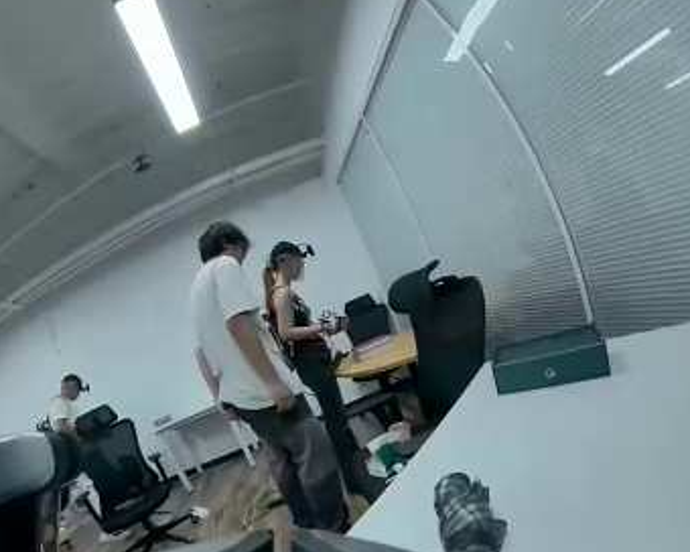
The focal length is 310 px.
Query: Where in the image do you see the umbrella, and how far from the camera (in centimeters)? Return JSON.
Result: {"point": [465, 512], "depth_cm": 24.4}
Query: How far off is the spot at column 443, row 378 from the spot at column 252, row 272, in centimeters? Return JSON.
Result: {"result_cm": 234.2}
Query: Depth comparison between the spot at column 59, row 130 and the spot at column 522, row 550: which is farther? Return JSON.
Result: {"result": "spot at column 59, row 130"}
